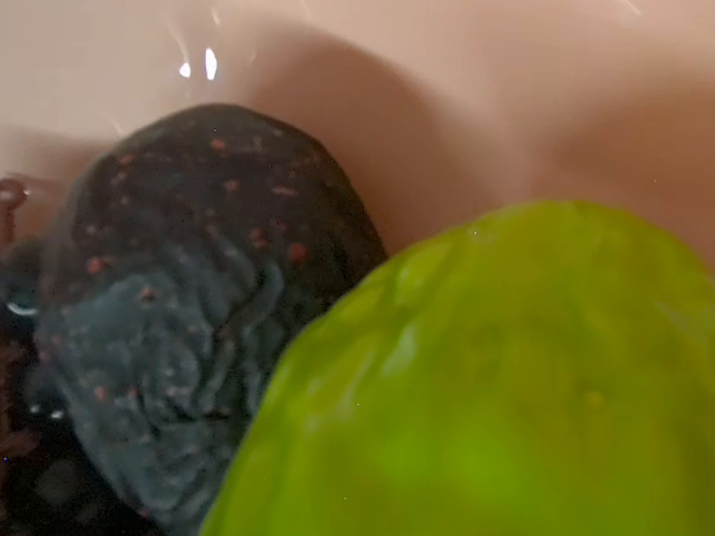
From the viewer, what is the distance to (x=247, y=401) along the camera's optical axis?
0.321 ft

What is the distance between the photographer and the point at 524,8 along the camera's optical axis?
0.085 meters

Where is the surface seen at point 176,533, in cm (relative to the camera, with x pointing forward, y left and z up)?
(10.8, 2.4, -3.6)

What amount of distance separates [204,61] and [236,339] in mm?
56

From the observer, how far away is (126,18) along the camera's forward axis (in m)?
0.126

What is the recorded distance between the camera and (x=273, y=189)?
99 millimetres

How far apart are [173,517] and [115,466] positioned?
0.037ft

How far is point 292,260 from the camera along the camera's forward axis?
0.096m

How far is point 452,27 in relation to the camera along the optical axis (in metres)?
0.095

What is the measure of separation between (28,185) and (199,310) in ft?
0.238

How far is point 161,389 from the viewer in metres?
0.100

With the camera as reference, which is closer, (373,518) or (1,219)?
(373,518)

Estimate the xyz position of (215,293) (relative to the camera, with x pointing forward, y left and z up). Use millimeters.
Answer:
(97, 19, -3)

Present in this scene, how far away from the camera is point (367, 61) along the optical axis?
10.7 centimetres

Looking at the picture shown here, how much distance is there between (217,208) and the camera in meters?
0.099

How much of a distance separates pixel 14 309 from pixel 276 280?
0.184 ft

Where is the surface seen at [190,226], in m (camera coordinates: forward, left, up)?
(0.100, 0.023, 0.007)

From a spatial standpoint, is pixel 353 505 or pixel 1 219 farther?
pixel 1 219

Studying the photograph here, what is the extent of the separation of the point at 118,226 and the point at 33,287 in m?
0.032
